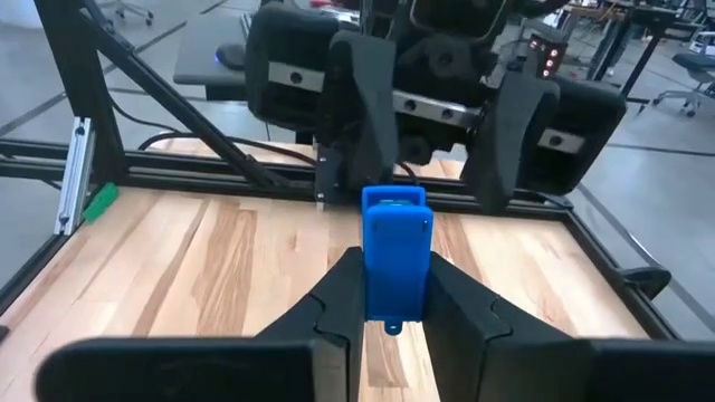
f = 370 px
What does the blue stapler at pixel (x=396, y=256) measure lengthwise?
In real life, the blue stapler at pixel (x=396, y=256) is about 41 millimetres long.
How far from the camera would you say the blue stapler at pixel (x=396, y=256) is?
The estimated depth of the blue stapler at pixel (x=396, y=256) from the camera is 92 millimetres.
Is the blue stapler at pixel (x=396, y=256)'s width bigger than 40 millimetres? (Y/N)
N
